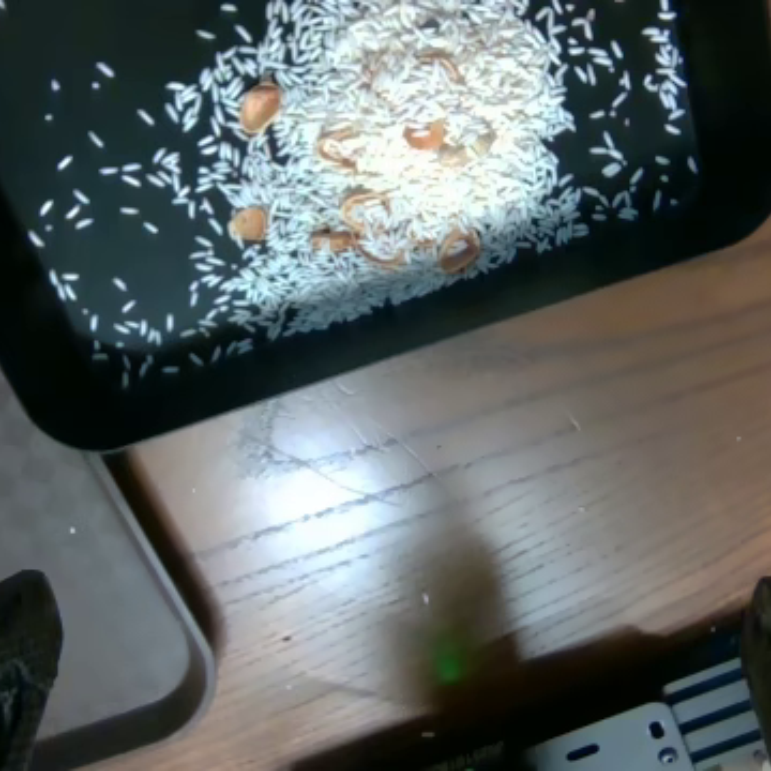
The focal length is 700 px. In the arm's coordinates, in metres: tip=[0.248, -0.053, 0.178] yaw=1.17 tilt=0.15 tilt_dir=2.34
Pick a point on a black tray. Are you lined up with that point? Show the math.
Black tray: pixel (101, 416)
Spot straight below the gripper: (367, 343)
Gap right in the image ≈ -0.103 m
Gap up in the image ≈ -0.029 m
Image right, in the arm's axes = (cos(yaw), sin(yaw)) = (cos(1.17), sin(1.17)) = (0.390, 0.921)
Image up, in the arm's axes = (-sin(yaw), cos(yaw)) = (-0.921, 0.390)
Move = gap right × image right + gap up × image up = -0.103 × (0.390, 0.921) + (-0.029) × (-0.921, 0.390) = (-0.013, -0.106) m
Target = tip + move = (0.248, -0.053) + (-0.013, -0.106) = (0.235, -0.159) m
Distance to move = √((-0.013)² + (-0.106)²) = 0.107 m
Lined up (within 0.02 m)? 0.107 ≥ 0.02, so no
